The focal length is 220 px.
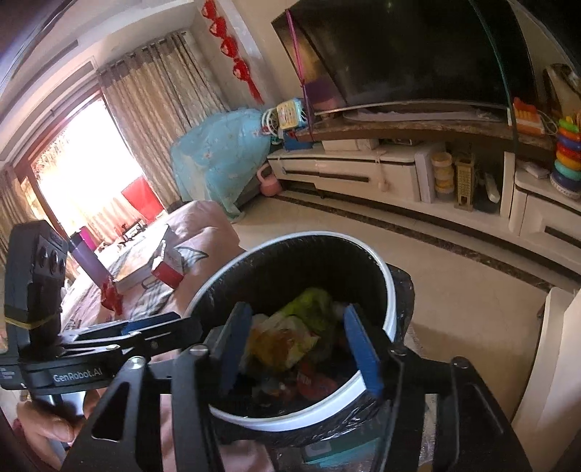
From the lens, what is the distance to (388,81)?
721 millimetres

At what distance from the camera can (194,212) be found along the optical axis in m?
0.599

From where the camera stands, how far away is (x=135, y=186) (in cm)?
276.6

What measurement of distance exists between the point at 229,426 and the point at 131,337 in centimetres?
9.2

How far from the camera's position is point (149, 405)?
5.2 cm

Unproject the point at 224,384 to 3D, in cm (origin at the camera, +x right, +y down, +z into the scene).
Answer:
(-2.7, 5.2, 7.2)

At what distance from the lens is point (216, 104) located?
2.053m

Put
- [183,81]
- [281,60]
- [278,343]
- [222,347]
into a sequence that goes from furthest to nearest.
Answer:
[183,81]
[281,60]
[278,343]
[222,347]

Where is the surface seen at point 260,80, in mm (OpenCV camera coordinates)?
(-276, -1340, 1389)

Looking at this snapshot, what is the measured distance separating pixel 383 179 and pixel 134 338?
3.287ft

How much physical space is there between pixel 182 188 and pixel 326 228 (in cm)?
168.9

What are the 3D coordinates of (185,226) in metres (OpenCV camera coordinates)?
(-0.280, -0.058, 0.524)

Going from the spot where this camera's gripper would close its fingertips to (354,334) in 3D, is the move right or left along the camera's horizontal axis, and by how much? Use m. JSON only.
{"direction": "right", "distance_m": 0.028}

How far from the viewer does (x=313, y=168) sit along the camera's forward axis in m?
1.249

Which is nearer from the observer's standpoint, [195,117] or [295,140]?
[295,140]

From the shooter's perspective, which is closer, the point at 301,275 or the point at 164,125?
the point at 301,275

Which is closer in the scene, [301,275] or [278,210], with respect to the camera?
[301,275]

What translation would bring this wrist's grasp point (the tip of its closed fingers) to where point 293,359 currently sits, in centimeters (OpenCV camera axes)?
(-0.2, 7.0, 6.9)

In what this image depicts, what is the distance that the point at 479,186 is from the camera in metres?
0.688

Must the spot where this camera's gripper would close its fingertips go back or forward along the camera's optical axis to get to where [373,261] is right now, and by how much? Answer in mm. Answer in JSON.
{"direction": "forward", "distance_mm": 51}

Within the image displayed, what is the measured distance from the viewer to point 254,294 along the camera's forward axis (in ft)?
0.886

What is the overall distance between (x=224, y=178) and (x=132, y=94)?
1.629 m

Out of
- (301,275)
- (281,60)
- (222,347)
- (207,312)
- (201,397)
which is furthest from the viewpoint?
(281,60)

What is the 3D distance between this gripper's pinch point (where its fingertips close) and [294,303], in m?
0.115

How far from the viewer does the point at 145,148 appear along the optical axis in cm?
179.4

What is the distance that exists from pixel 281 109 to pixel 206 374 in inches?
61.71

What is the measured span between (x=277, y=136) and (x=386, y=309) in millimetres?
1632
